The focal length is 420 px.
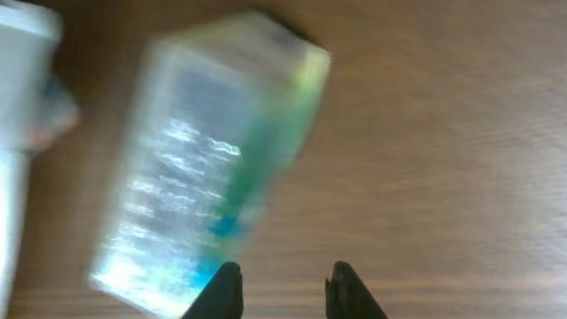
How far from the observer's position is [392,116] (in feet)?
0.42

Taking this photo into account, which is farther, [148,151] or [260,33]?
[148,151]

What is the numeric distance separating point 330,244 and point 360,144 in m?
0.04

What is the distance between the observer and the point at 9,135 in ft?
0.41

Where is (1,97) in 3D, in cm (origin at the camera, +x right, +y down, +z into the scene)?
(-8.1, -1.8, 11.8)

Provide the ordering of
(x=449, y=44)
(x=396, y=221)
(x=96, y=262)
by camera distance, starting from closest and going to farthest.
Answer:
(x=449, y=44)
(x=396, y=221)
(x=96, y=262)

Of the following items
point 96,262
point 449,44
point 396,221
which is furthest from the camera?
point 96,262

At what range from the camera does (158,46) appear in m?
0.14

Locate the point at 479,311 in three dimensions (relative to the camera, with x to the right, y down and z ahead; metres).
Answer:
(0.069, 0.053, 0.152)

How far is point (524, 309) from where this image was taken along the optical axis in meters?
0.15

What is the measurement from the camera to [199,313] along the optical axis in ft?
0.24

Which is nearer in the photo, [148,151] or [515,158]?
[515,158]

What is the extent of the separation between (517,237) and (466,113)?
46mm

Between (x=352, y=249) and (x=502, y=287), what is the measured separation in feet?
0.17

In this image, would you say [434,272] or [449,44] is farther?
[434,272]

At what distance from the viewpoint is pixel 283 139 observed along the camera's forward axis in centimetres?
13.9

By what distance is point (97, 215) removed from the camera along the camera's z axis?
0.17m

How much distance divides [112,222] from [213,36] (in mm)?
92

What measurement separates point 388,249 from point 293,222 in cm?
3.4

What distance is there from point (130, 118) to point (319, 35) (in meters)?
0.07

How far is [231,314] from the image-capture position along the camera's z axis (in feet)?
0.27

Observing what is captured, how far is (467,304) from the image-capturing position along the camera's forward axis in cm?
15.1

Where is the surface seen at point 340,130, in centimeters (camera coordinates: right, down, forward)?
(1.8, -0.9, 13.4)
